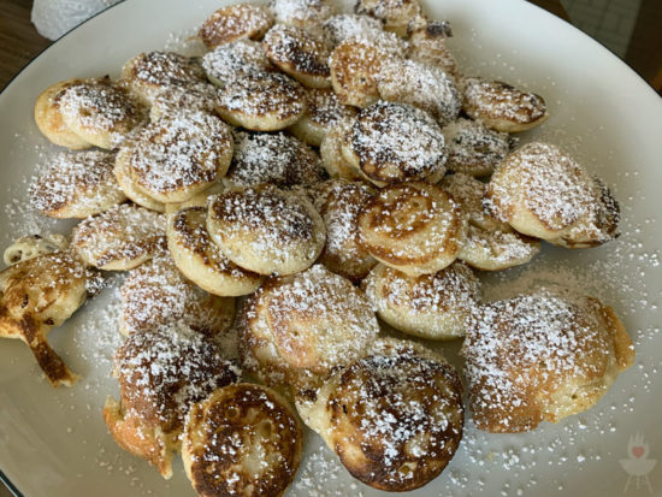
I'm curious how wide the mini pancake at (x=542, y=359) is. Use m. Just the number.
0.058
